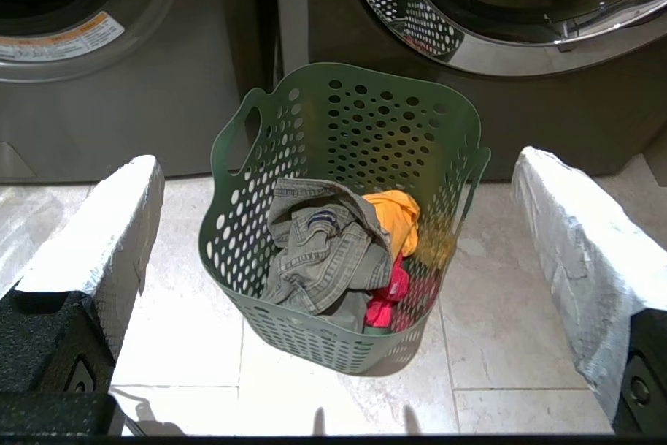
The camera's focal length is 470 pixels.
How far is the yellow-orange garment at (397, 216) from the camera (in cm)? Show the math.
Physical size ≈ 11.5 cm
Endpoints: (386, 191), (413, 251)
Apparent size = √((413 - 386)² + (251 - 191)²) = 66 px
Depth = focal length · physical size / apparent size = 470 · 11.5 / 66 = 81.9 cm
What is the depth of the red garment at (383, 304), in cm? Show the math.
Physical size ≈ 10.6 cm
Endpoints: (372, 326), (404, 268)
Apparent size = √((404 - 372)² + (326 - 268)²) = 66 px
Depth = focal length · physical size / apparent size = 470 · 10.6 / 66 = 75.5 cm
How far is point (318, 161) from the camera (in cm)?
86.1
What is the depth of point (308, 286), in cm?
68.7
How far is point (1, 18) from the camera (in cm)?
70.1
